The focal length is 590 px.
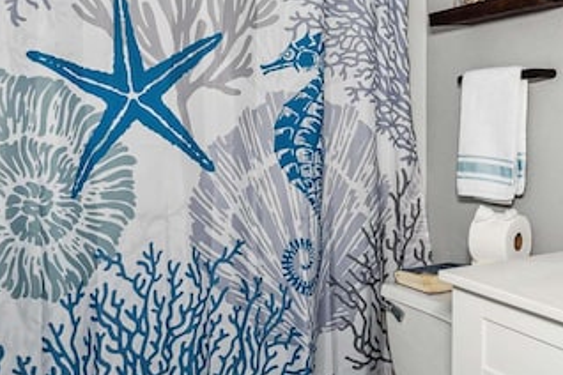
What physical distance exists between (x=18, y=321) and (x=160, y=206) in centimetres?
43

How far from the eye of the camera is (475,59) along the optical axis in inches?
69.9

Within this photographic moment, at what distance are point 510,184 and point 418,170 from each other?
1.69 ft

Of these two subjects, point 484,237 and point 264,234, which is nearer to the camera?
point 484,237

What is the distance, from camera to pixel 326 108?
190 centimetres

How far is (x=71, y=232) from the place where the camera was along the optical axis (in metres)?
1.68

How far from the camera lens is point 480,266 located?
115 centimetres

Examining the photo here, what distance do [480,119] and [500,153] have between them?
0.41 ft

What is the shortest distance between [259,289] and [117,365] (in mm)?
415

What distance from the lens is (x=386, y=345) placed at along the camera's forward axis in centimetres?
205

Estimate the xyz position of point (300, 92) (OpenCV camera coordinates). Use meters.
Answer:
(0.06, -0.29, 1.82)

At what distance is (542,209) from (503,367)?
66 cm

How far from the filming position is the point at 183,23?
5.65ft

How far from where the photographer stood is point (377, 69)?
1.95 metres

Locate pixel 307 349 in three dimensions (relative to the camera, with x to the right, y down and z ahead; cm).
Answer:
(9, 49, 188)

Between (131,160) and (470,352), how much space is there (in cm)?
104

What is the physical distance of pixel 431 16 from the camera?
182 cm

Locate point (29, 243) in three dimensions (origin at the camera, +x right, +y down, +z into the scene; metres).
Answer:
(-0.62, 0.13, 1.67)

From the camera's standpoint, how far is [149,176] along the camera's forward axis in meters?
1.72

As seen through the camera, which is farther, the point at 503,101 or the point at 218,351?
the point at 218,351
